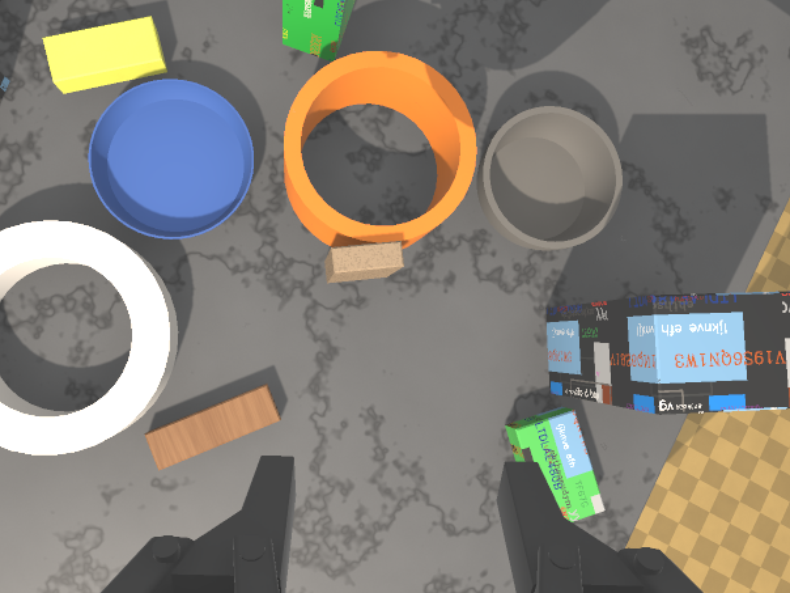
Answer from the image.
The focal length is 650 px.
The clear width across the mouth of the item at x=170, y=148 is 80 mm.
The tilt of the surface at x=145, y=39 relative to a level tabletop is 0 deg.
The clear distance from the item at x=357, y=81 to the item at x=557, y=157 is 9 mm.
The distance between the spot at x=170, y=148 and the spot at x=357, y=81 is 103 mm.
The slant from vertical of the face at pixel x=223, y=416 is 90 deg.
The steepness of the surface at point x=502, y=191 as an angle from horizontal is 0 deg.
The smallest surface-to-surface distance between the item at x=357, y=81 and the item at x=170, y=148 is 15 mm.
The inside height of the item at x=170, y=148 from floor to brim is 12 mm.
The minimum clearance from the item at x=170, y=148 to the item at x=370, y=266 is 51 mm.
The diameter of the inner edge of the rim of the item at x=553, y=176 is 67 mm.
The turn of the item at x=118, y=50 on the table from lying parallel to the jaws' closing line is 16 deg.
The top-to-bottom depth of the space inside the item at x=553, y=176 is 25 mm.
